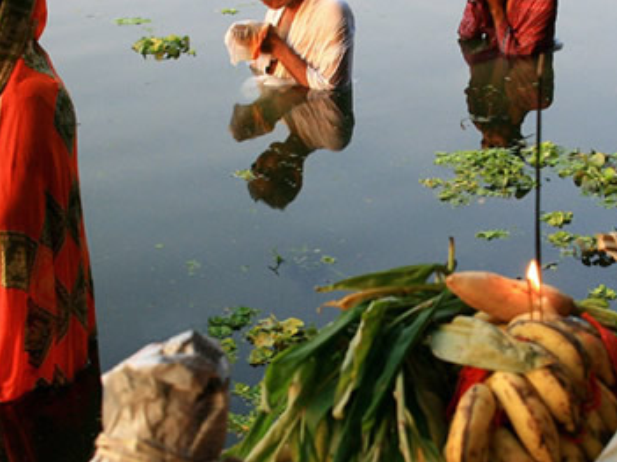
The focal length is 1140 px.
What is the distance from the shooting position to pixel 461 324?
268 centimetres

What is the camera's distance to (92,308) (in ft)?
15.0

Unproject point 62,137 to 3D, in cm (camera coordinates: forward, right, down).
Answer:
(402, -86, -33)

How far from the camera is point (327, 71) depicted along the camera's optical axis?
767 centimetres

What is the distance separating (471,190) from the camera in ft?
21.9

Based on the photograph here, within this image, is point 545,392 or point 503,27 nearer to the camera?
point 545,392

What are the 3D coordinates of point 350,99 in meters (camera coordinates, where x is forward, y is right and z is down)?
(8.03, 0.30, -0.93)

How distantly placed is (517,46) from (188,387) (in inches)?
286

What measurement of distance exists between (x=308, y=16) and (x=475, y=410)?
17.7ft

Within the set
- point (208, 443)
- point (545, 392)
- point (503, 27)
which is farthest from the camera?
point (503, 27)

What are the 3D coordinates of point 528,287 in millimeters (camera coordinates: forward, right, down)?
(2825, 547, 140)

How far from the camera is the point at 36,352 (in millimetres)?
4221

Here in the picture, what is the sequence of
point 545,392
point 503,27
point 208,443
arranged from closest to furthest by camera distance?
point 208,443, point 545,392, point 503,27

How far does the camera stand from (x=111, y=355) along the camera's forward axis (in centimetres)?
517

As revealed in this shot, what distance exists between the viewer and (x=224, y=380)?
64.0 inches

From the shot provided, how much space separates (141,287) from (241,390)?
1.20m

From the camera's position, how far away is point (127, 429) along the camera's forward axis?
1600 millimetres

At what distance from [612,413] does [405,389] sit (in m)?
0.50

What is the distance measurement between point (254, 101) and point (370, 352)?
5.56 metres

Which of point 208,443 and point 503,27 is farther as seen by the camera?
point 503,27

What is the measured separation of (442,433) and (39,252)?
1.93m

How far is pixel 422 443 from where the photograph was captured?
2499mm
